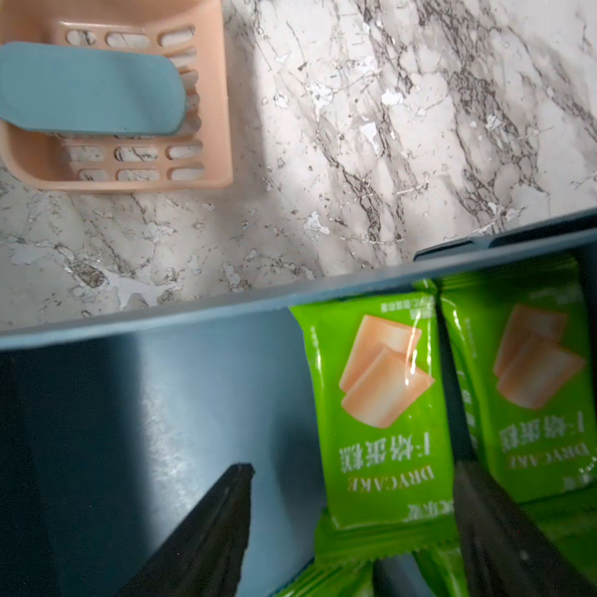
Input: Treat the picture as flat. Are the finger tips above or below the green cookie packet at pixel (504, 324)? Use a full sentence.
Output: In the picture, the finger tips are below the green cookie packet at pixel (504, 324).
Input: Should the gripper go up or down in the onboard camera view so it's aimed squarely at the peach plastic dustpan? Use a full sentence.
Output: In the wrist camera image, pointing straight at the peach plastic dustpan requires the gripper to move up.
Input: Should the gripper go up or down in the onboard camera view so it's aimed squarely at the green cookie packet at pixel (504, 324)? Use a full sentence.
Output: In the wrist camera image, pointing straight at the green cookie packet at pixel (504, 324) requires the gripper to move up.
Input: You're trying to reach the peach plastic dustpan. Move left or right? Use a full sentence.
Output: With the gripper as reference, the peach plastic dustpan sits to the left.
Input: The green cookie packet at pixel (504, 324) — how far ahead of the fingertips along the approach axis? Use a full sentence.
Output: In the gripper's forward direction, the gap from the tips to the green cookie packet at pixel (504, 324) measures 1.2 inches.
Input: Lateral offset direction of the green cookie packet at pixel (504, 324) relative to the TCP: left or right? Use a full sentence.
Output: Relative to the end effector, the green cookie packet at pixel (504, 324) falls on the right.
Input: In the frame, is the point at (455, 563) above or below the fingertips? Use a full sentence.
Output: The point at (455, 563) appears below the fingertips in the frame.
